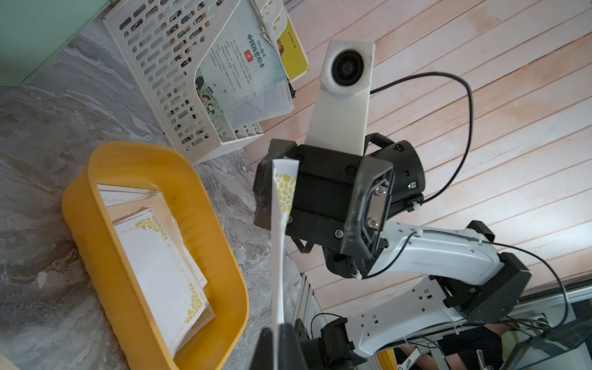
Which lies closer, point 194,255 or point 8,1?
point 8,1

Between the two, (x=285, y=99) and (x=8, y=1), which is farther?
(x=285, y=99)

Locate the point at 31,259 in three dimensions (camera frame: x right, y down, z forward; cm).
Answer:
(-21.7, 5.7, 17.8)

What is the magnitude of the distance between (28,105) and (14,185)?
0.09 meters

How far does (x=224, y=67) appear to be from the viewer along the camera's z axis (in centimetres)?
42.0

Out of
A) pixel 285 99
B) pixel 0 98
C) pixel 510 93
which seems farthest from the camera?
pixel 510 93

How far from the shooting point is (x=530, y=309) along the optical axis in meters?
0.72

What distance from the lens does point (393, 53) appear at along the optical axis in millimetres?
703

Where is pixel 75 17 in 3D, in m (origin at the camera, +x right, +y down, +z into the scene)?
(-0.182, -0.129, 0.191)

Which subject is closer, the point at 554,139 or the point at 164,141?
the point at 164,141

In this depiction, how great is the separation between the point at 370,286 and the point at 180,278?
0.68 m

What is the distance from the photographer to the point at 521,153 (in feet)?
2.31

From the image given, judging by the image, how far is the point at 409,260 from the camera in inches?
12.95

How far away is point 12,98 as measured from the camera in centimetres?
21.4

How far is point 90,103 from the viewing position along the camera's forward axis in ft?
0.96

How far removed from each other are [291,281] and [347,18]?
0.70m

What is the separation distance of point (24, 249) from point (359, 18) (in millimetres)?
804

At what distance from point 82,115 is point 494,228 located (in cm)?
96.3

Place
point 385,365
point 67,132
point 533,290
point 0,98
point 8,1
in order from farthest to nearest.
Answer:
point 385,365 → point 533,290 → point 67,132 → point 0,98 → point 8,1

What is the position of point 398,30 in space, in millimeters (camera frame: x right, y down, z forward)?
(270, -385, 693)

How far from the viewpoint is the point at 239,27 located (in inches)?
16.29

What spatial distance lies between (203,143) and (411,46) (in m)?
0.62

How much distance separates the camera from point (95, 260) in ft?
0.65
